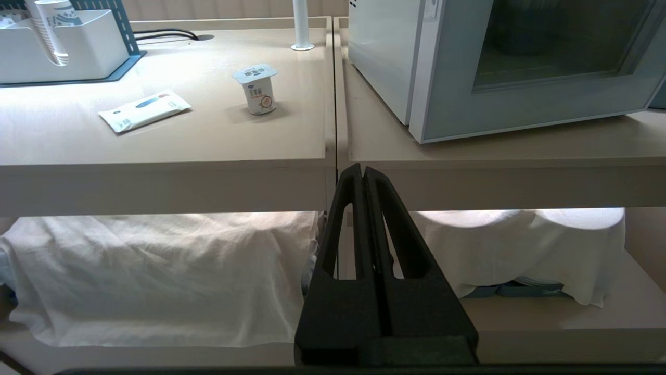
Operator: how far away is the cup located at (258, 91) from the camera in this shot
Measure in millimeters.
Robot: 538 mm
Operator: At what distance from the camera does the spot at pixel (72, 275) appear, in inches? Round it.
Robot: 31 in
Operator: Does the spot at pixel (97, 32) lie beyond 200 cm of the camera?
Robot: No
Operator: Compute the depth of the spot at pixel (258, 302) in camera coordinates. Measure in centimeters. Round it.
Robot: 77 cm
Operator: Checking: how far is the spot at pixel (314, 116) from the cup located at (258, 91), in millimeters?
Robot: 95 mm
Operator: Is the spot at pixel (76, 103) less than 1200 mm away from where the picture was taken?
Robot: Yes
